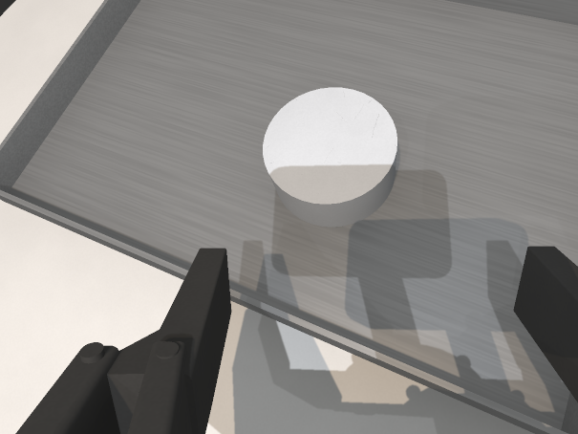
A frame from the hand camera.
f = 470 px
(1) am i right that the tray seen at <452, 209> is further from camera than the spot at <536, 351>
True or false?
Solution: true
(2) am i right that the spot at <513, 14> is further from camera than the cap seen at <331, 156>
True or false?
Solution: true
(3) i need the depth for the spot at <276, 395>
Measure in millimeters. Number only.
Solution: 182
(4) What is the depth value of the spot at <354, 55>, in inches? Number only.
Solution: 9.2
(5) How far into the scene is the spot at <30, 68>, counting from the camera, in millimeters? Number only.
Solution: 274
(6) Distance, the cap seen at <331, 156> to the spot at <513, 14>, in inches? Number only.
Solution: 4.9
